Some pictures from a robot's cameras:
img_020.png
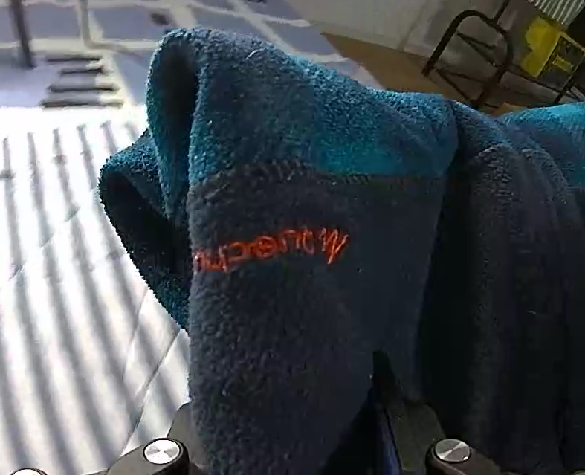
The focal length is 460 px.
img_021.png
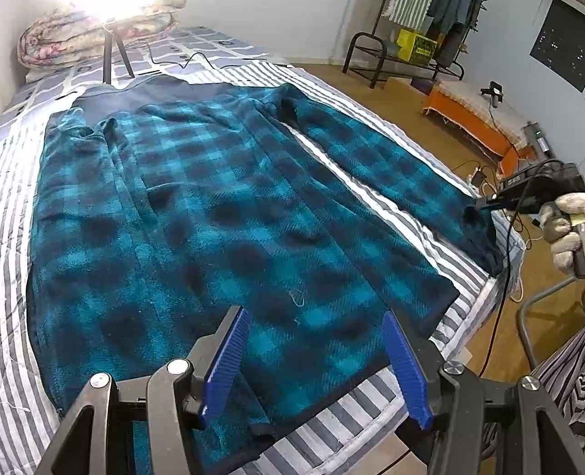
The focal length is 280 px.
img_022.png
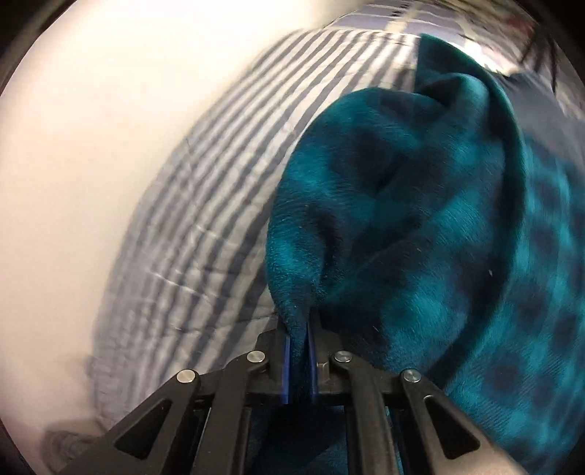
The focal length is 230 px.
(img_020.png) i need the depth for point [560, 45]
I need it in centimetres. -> about 183.7 centimeters
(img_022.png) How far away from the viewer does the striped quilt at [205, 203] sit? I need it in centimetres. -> about 21.0 centimeters
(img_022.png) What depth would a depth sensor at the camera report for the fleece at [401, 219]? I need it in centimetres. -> about 11.6 centimeters
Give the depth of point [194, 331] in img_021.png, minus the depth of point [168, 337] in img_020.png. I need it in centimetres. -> -6.7 centimeters
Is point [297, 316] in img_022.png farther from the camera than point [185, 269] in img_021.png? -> nope
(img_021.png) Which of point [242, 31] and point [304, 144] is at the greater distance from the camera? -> point [242, 31]
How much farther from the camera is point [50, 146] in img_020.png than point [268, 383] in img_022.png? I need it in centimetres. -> 26.1 centimeters
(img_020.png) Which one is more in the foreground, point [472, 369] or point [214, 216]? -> point [214, 216]
